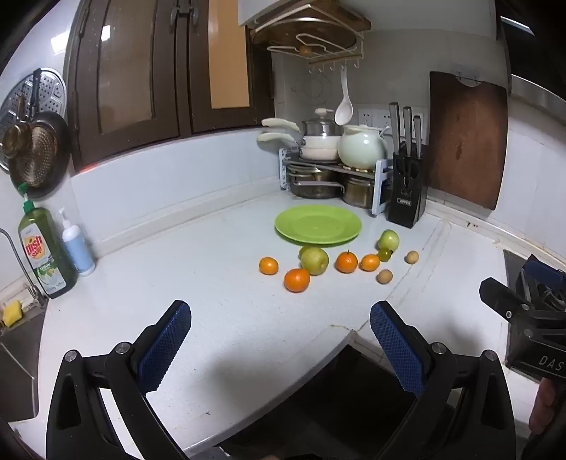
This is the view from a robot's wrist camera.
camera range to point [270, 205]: 72 cm
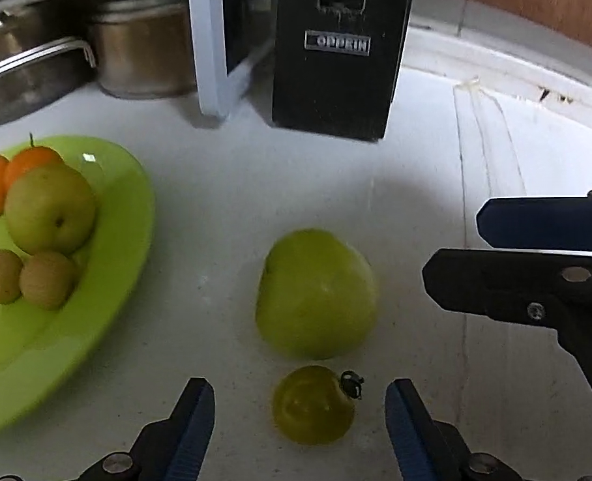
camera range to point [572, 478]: 12 cm
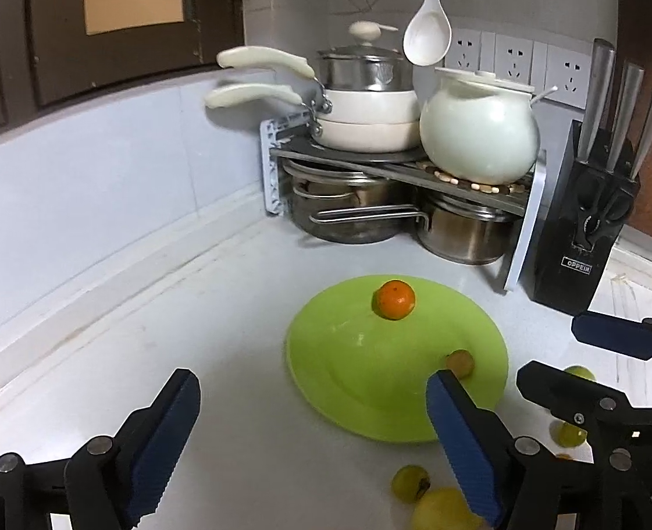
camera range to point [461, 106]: 35 cm
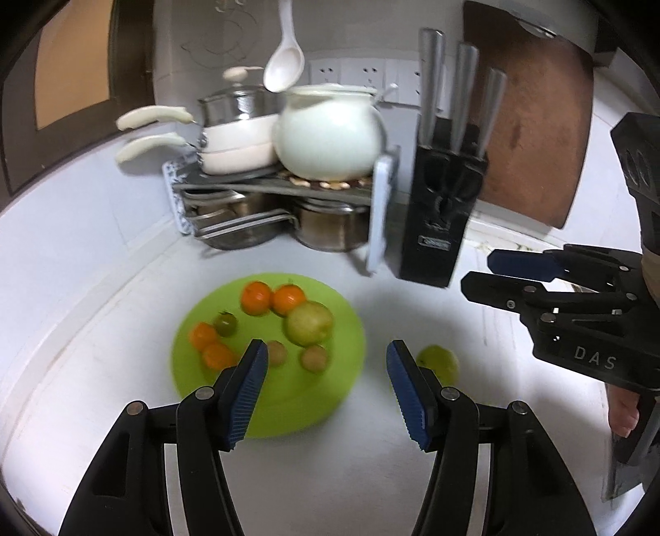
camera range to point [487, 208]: 42 cm
